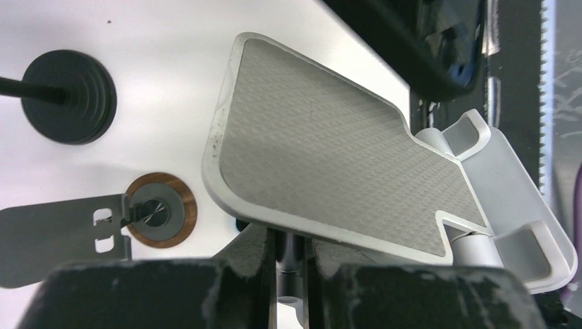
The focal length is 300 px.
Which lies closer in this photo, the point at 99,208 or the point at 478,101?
the point at 99,208

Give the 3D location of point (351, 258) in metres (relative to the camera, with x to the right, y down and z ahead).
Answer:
(0.014, 0.024, 0.075)

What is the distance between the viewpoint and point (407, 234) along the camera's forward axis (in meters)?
0.107

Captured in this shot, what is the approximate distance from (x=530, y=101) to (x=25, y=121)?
0.590 meters

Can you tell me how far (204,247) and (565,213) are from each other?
41.0cm

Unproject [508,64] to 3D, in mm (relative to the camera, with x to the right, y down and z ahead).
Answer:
(226, -107, 312)

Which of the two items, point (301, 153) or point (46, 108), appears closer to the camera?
point (301, 153)

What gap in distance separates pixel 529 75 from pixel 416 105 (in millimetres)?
119

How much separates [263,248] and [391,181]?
0.063 meters

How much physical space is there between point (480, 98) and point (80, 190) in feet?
1.584

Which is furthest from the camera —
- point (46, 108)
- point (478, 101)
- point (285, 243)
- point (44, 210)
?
point (46, 108)

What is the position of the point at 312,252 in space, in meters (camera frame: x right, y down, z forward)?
(0.005, 0.024, 0.082)

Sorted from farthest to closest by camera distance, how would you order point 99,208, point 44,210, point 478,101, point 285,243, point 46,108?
point 46,108 → point 478,101 → point 99,208 → point 44,210 → point 285,243

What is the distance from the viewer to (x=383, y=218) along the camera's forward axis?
0.343 ft

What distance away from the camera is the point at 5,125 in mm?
369

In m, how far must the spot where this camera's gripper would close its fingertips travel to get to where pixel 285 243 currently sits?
0.062

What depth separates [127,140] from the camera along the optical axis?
357 millimetres

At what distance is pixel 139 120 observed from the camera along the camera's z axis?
35.4 cm

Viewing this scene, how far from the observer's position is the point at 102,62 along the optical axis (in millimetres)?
352

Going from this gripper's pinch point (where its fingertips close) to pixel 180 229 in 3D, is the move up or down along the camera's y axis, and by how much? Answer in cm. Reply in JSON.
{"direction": "down", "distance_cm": 5.8}

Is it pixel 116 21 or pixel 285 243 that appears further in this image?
pixel 116 21

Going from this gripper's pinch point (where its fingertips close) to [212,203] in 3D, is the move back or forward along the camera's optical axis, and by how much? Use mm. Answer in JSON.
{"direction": "forward", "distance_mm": 207}

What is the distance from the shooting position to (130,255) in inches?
11.64

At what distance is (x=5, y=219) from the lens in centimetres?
23.1

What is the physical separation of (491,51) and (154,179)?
0.404 meters

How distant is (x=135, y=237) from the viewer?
362 mm

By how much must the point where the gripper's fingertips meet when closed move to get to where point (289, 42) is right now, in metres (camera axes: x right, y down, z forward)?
(-0.004, -0.157, 0.182)
